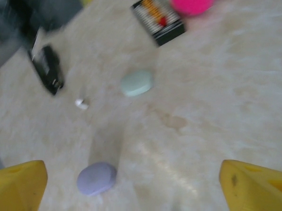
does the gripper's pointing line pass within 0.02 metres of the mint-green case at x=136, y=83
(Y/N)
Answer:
N
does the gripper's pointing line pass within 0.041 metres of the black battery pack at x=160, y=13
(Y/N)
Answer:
N
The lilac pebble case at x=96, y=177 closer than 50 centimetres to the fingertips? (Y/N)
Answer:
Y
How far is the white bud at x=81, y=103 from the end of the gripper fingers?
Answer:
Looks like 0.301 metres.
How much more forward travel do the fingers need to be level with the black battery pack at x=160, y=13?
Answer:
0.364 metres ahead.
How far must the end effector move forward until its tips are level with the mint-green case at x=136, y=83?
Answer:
Estimated 0.240 metres.
